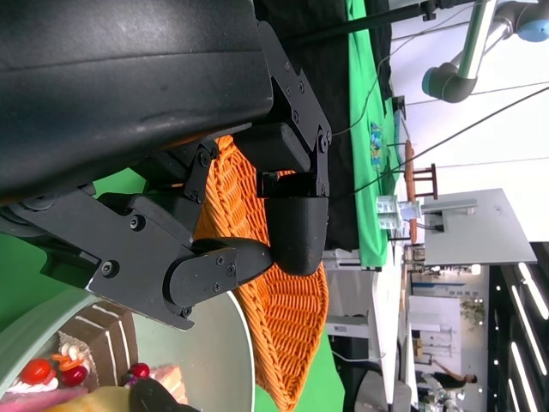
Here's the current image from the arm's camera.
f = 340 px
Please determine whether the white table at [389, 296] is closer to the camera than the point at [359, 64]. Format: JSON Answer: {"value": false}
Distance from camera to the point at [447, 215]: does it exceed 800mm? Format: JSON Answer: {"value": true}
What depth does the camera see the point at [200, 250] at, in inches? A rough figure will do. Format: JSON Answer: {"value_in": 4}
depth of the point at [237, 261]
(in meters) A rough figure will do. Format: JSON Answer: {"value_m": 0.12}
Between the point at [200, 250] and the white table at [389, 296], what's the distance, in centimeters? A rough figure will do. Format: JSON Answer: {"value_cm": 139}
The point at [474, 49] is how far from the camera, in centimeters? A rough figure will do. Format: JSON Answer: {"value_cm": 117}
